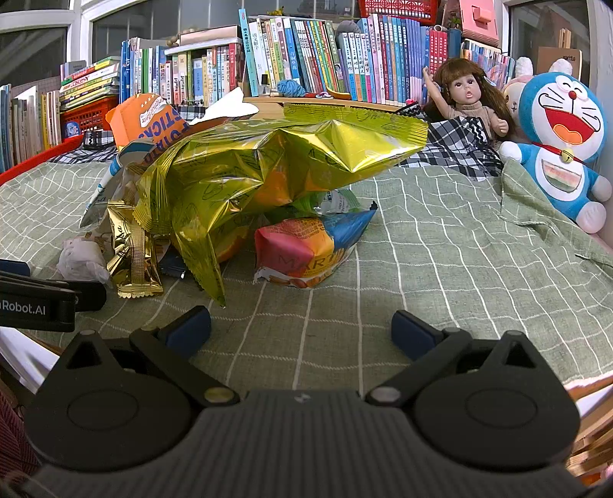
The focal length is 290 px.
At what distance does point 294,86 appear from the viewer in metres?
0.581

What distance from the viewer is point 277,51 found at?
582 mm

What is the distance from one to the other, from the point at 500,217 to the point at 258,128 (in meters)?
0.295

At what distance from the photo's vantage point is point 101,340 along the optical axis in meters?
0.070

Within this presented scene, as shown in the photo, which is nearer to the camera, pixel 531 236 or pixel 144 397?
pixel 144 397

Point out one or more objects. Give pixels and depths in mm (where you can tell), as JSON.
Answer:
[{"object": "small gold wrapper", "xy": [133, 246], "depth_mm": 157}, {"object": "pink-orange snack bag", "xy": [306, 246], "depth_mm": 154}, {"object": "blue plush toy", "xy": [563, 145]}, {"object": "big gold foil bag", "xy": [267, 169], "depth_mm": 109}, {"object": "doll", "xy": [471, 99], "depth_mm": 435}]

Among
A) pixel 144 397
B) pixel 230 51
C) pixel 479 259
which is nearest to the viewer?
pixel 144 397

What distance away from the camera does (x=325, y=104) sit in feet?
2.099

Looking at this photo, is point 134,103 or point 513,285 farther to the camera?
point 134,103

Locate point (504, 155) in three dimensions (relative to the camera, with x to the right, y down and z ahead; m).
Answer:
(0.304, -0.137, 0.342)

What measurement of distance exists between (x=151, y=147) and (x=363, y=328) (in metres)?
0.225

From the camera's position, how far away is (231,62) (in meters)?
0.550

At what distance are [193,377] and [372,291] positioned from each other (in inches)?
5.29

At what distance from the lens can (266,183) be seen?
0.378 ft

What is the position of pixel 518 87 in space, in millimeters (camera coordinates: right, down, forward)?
(433, -321, 389)

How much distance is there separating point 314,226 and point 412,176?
24.6 centimetres

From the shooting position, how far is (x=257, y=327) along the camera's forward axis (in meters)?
0.147

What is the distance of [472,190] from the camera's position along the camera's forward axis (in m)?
0.336
